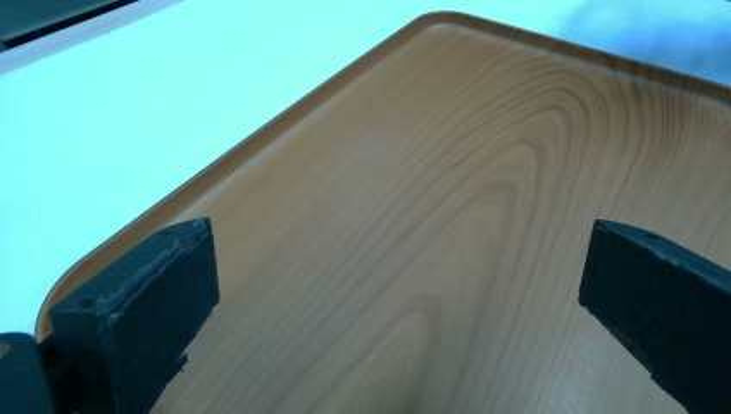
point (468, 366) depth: 15 cm
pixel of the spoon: not visible
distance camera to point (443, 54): 31 cm
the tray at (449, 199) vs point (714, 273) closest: point (714, 273)
